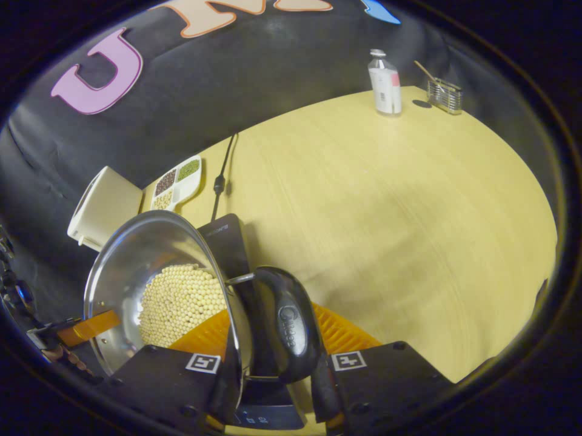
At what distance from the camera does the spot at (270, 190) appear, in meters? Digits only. 0.309
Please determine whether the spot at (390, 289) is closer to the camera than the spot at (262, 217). Yes
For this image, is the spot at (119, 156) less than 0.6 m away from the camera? Yes
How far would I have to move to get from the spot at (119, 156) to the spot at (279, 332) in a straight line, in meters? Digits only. 0.571
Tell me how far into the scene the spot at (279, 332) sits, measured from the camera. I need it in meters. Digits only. 0.085
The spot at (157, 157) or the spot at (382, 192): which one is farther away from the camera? spot at (157, 157)
